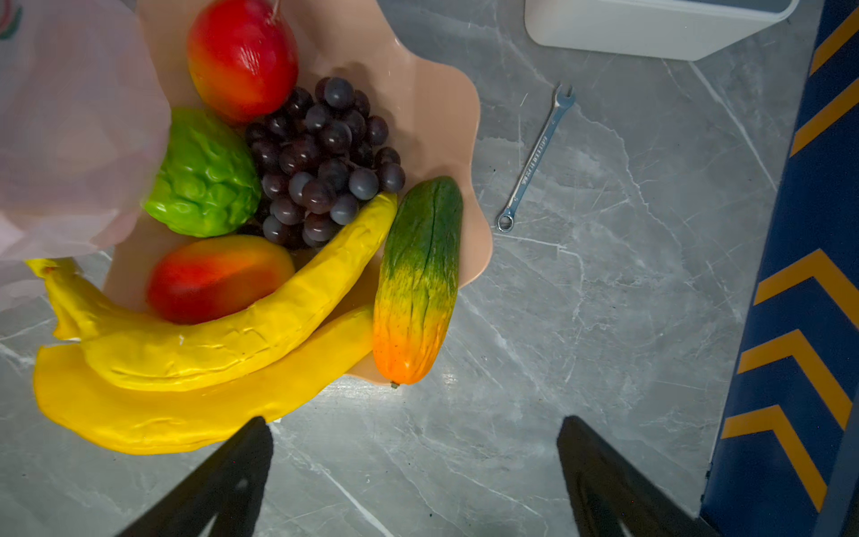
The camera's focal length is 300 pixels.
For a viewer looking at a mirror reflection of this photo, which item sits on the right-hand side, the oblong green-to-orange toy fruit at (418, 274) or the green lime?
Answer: the green lime
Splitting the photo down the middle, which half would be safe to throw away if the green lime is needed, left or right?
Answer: right
